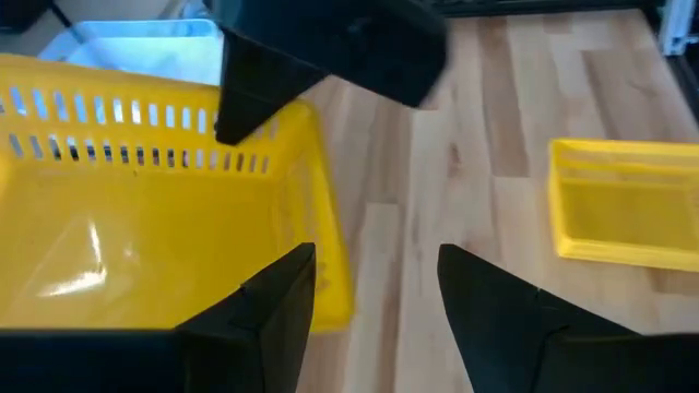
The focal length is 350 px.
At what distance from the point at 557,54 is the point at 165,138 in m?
0.517

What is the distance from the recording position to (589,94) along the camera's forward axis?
443 millimetres

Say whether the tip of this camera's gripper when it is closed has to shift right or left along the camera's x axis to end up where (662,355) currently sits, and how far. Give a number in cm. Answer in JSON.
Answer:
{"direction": "right", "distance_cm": 2.6}

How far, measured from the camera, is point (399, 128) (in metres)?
0.456

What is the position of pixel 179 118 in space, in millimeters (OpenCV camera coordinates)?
(-95, -45, 193)

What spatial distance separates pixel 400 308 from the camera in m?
0.337

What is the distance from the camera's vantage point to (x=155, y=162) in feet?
0.696

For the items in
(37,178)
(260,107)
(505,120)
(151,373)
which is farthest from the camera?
(505,120)

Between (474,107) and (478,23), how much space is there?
18.4cm

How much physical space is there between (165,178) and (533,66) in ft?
1.587

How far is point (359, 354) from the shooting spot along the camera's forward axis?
1.053 feet

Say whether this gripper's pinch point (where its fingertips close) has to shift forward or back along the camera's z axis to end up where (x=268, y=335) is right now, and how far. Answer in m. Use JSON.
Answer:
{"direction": "back", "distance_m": 0.050}

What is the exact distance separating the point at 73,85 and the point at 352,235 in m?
0.269

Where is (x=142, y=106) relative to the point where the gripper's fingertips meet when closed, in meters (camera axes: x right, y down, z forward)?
(-0.121, -0.069, 0.077)

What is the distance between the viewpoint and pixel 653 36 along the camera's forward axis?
0.481m

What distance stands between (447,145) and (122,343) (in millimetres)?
427

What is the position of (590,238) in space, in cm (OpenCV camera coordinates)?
(23.4, 3.8, 34.5)

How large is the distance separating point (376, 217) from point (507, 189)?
0.148 m

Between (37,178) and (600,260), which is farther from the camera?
(600,260)

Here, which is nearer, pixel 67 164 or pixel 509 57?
pixel 67 164

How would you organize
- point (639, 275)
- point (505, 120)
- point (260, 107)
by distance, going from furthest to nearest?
point (505, 120)
point (639, 275)
point (260, 107)

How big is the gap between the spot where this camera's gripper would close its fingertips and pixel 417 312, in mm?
245

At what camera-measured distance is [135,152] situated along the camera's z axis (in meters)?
0.206

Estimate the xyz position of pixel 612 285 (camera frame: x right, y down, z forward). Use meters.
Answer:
(0.239, 0.079, 0.322)

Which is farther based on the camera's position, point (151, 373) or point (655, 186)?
point (655, 186)

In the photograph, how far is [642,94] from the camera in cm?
43.2

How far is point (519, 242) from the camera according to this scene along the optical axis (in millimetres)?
354
